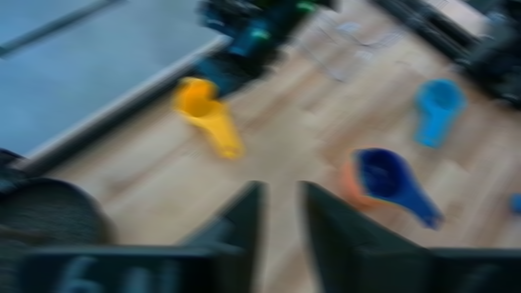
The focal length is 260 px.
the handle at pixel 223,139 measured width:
3 centimetres.
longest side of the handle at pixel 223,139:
5 centimetres.
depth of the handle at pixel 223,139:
40 centimetres.
